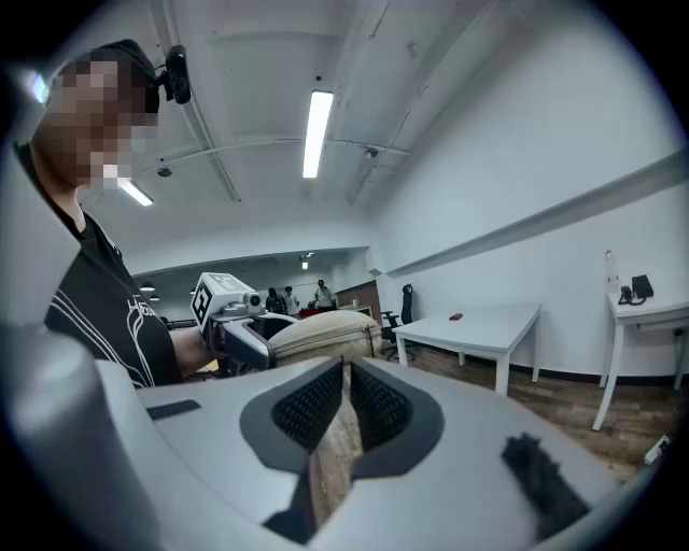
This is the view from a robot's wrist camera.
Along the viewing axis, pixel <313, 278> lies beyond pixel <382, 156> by 3.75 metres.
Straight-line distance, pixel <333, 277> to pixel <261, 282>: 2.59 metres.
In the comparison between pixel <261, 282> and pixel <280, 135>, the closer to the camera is pixel <280, 135>.
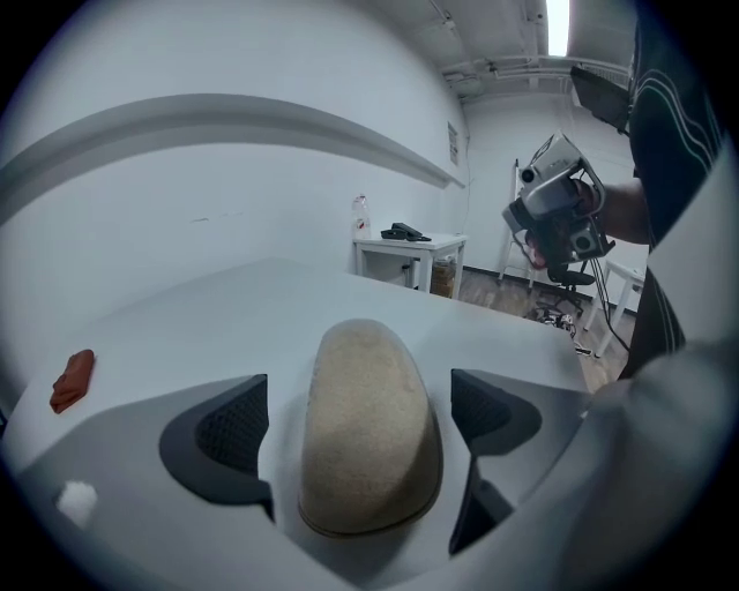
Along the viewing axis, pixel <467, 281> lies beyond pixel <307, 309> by 2.08 metres.
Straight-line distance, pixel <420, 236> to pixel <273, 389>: 1.14 metres.
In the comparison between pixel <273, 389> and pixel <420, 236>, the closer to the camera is pixel <273, 389>.
